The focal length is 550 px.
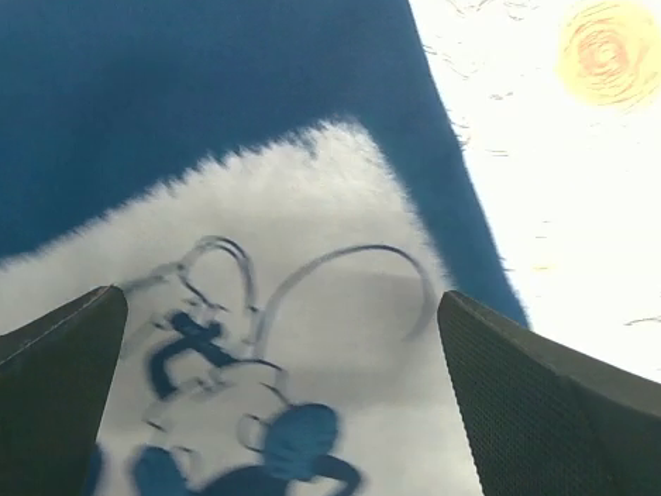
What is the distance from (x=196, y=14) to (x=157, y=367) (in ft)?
0.35

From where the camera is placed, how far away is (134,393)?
16.9 centimetres

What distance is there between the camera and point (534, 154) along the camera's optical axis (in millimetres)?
177

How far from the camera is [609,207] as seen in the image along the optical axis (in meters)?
0.18

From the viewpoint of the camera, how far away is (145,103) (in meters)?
0.16

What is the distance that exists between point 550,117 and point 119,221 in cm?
13.7

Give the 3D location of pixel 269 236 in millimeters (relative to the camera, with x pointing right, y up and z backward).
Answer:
(-19, 4, -169)

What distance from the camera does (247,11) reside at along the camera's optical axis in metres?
0.16

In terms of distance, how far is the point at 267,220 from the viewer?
0.553 ft

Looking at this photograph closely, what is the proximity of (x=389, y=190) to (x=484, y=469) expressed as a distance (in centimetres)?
8.4

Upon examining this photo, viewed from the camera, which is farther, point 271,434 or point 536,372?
point 271,434

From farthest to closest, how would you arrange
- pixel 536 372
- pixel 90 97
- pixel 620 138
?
pixel 620 138, pixel 90 97, pixel 536 372

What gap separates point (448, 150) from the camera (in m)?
0.17

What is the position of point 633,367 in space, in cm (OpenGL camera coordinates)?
(9.8, -3.9, -18.8)

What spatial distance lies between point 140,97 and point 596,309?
0.16m

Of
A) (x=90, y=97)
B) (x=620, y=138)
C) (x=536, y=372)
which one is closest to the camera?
(x=536, y=372)

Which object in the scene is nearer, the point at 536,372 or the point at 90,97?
the point at 536,372

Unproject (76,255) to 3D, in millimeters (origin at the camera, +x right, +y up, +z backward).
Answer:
(-78, -2, -163)

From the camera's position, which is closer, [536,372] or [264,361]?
[536,372]

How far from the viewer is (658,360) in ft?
0.62

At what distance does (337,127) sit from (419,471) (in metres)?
0.11

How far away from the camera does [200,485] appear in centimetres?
17.5

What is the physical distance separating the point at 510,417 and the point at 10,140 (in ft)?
0.50
